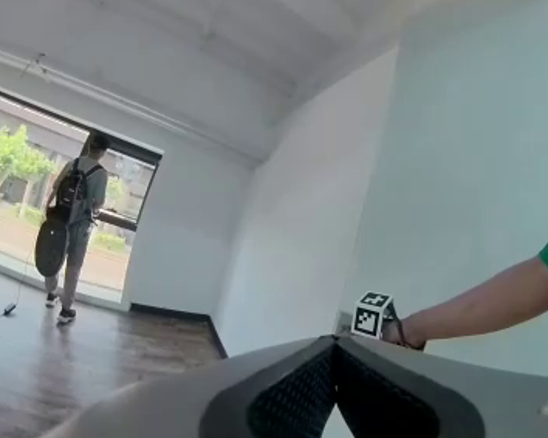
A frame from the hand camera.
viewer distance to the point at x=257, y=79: 9.2 feet
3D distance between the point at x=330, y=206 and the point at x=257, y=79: 7.7 feet
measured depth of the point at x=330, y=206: 4.3 feet
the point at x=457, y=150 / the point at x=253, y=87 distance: 9.0 feet
